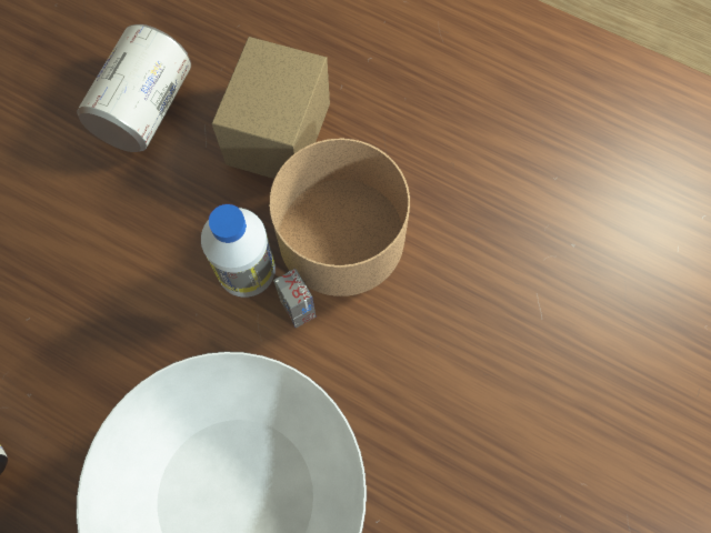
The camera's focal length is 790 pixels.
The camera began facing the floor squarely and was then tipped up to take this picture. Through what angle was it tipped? Approximately 19 degrees
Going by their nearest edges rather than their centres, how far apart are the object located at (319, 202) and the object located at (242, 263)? Approximately 0.9cm
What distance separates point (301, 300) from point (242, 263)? Approximately 6.1cm
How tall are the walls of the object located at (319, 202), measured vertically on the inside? Approximately 8.4cm
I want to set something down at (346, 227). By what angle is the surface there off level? Approximately 0 degrees
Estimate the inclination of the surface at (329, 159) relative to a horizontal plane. Approximately 90 degrees
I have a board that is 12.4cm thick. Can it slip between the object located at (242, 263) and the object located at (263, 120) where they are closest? No
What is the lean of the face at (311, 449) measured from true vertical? Approximately 57 degrees
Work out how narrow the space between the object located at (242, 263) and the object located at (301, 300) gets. Approximately 1.9cm
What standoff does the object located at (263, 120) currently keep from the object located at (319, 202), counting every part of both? Approximately 0.7cm
